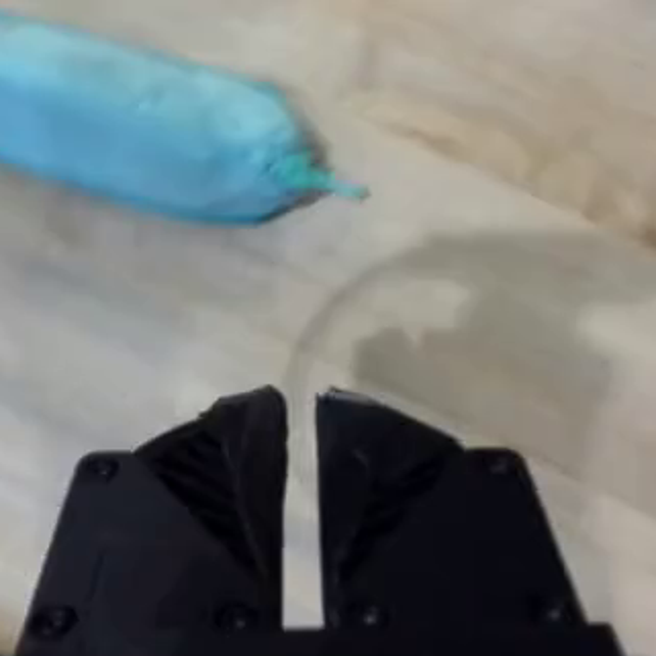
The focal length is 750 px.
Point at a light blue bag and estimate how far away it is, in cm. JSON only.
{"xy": [129, 123], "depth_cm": 36.7}
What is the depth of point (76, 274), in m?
0.454
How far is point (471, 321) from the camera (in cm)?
42.8
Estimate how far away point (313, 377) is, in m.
0.443
